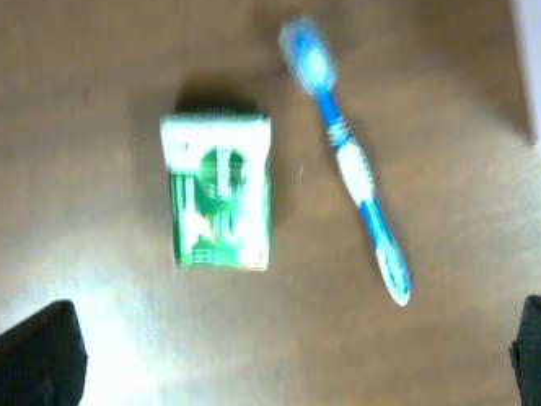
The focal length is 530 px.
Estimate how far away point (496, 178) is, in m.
0.32
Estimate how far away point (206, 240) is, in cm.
28.9
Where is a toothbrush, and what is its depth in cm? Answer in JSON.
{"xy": [308, 57], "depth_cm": 26.9}
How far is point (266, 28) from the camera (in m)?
0.28
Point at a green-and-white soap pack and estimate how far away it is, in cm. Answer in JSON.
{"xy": [214, 144], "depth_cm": 27.3}
